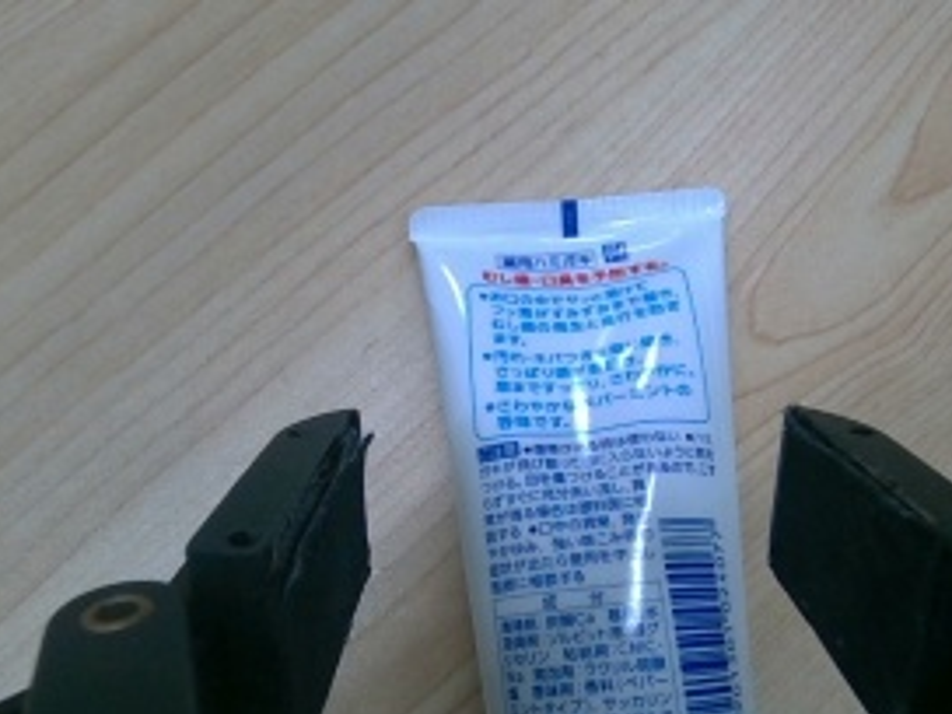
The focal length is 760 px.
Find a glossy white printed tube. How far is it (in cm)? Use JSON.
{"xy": [572, 285], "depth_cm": 13.9}
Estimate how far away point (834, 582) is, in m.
0.086
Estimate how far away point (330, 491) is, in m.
0.084
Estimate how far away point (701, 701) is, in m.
0.116
